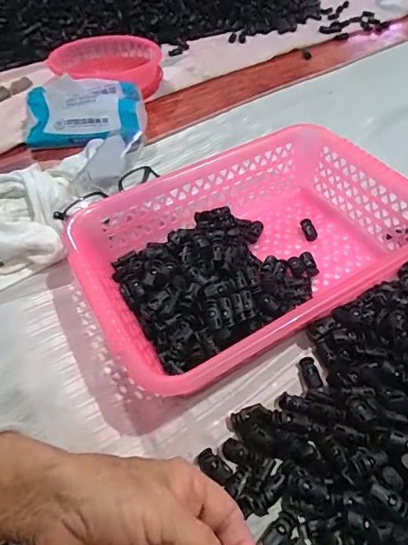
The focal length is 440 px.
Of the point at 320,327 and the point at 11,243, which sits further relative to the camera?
the point at 11,243

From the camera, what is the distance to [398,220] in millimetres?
414

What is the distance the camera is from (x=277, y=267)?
0.429 metres

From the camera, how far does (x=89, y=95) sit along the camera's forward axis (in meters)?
0.612

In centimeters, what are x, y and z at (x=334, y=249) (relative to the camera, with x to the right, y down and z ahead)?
(13.9, -2.4, 45.3)

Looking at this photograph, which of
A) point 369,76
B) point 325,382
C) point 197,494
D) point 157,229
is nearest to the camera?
point 197,494

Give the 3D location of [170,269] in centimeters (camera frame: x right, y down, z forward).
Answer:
(-2.9, -0.4, 40.1)

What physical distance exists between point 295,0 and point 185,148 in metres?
0.650

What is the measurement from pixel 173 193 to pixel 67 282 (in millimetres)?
136

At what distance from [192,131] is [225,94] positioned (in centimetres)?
13.4

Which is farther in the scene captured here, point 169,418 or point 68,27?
point 68,27

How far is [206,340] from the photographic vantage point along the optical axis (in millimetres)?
358

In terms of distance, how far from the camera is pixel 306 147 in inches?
19.25

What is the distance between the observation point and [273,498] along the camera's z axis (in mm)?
308

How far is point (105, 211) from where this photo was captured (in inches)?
16.85

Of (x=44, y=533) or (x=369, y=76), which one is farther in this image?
(x=369, y=76)

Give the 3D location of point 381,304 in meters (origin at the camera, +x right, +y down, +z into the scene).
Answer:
(0.156, 0.028, 0.375)

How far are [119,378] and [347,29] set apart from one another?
2.835 feet

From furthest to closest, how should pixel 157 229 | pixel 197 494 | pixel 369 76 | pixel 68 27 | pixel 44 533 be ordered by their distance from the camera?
1. pixel 68 27
2. pixel 369 76
3. pixel 157 229
4. pixel 197 494
5. pixel 44 533

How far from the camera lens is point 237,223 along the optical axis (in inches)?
18.55

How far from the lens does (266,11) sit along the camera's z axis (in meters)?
0.937

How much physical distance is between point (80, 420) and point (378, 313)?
10.16 inches

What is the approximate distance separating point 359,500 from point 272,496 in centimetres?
5.8
